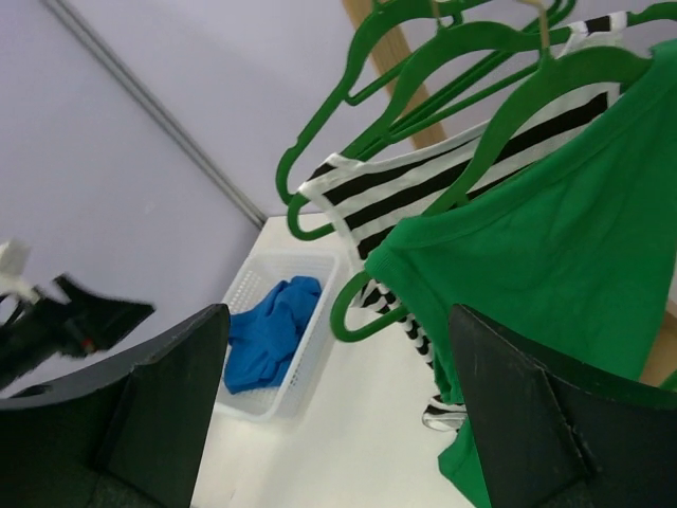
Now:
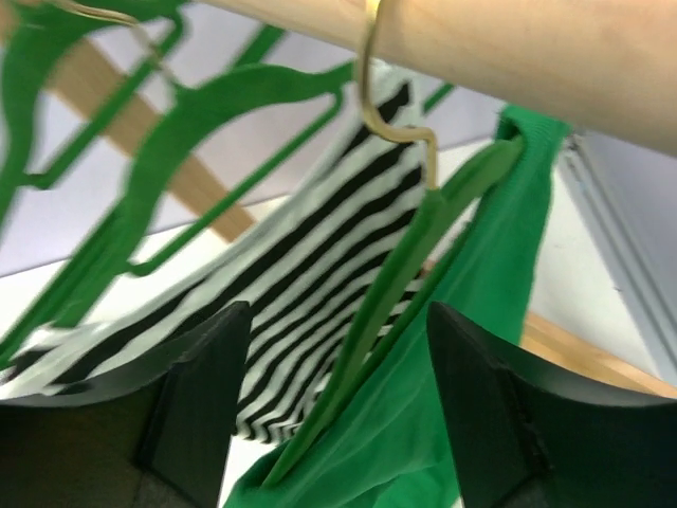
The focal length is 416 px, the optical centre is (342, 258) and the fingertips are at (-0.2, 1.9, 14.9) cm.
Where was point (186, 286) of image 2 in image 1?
[409, 162]
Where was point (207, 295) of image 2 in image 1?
[419, 178]
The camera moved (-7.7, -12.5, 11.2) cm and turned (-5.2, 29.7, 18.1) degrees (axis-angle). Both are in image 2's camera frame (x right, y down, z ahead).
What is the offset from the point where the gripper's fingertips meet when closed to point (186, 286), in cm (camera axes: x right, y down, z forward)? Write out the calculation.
Match in image 1: (409, 162)
Lens distortion: small
Corrected for the turn = (409, 162) rotated by (5.2, -29.7, -18.1) degrees = (144, 131)
Parallax in y = 131 - 286 = -155 px
Pixels from centre = 131 - 258 = -127 px
Depth = (focal length * move down - pixels from centre * move ahead) / parallax = (416 * (-12.5) - (-127) * 11.2) / (-155) = (-5200 - (-1422.4)) / (-155) = -3777.6 / (-155) = 24.4 cm
Right of the camera = (x - centre x) * depth / focal length = (186 - 342) * 24.4 / 416 = -9.1 cm
Down from the camera = (y - centre y) * depth / focal length = (286 - 258) * 24.4 / 416 = 1.6 cm
Offset = (right, down, depth) - fingertips = (-9.1, 1.6, 24.4) - (-0.2, 1.9, 14.9) = (-8.9, -0.3, 9.5) cm
Is that point where the fingertips would close? no
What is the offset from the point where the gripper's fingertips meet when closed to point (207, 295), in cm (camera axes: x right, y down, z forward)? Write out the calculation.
Match in image 1: (419, 178)
Lens distortion: small
Corrected for the turn = (419, 178) rotated by (5.2, -29.7, -18.1) degrees = (161, 146)
Parallax in y = 146 - 295 = -149 px
Pixels from centre = 146 - 258 = -112 px
Depth = (focal length * move down - pixels from centre * move ahead) / parallax = (416 * (-12.5) - (-112) * 11.2) / (-149) = (-5200 - (-1254.4)) / (-149) = -3945.6 / (-149) = 26.5 cm
Right of the camera = (x - centre x) * depth / focal length = (207 - 342) * 26.5 / 416 = -8.6 cm
Down from the camera = (y - centre y) * depth / focal length = (295 - 258) * 26.5 / 416 = 2.4 cm
Offset = (right, down, depth) - fingertips = (-8.6, 2.4, 26.5) - (-0.2, 1.9, 14.9) = (-8.4, 0.5, 11.6) cm
Is that point where the fingertips would close? no
